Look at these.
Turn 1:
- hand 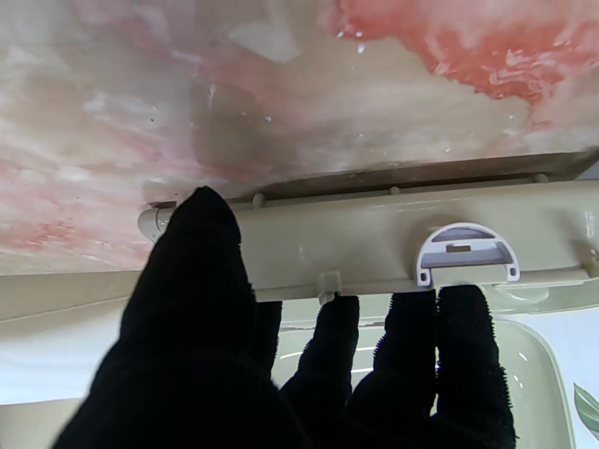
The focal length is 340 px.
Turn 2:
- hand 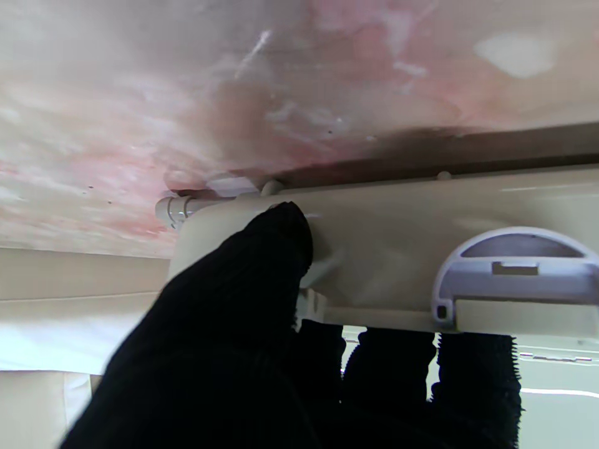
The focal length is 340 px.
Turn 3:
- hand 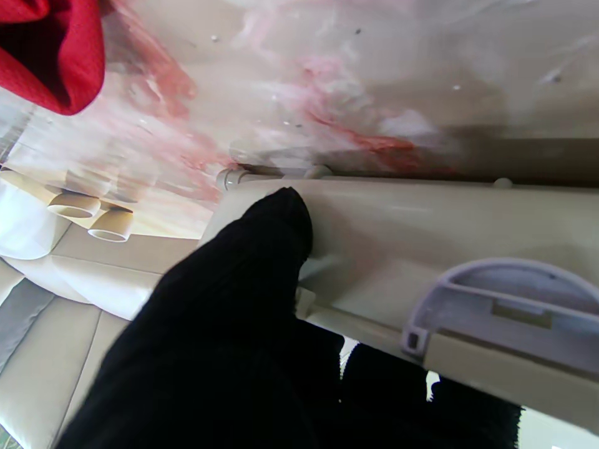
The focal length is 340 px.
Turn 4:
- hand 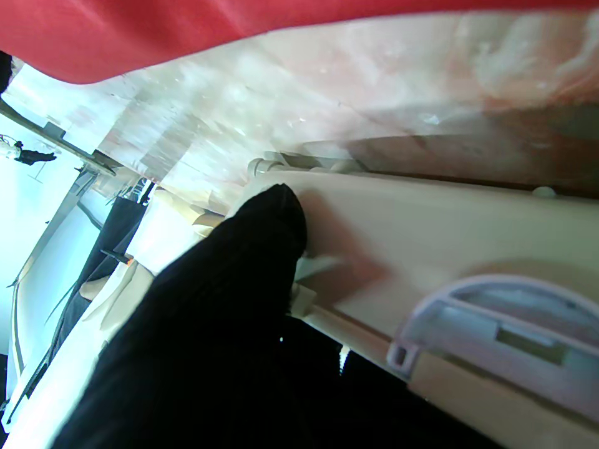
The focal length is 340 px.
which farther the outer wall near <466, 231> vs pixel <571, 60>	the outer wall near <466, 231>
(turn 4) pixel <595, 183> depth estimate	10.4 cm
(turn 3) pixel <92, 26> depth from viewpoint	9.9 cm
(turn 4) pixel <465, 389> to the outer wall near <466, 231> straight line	4.1 cm
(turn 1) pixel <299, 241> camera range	15.4 cm
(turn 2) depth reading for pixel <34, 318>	35.6 cm
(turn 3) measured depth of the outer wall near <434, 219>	10.7 cm
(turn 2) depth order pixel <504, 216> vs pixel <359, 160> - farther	pixel <359, 160>
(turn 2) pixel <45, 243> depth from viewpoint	34.5 cm
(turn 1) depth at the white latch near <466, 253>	14.3 cm
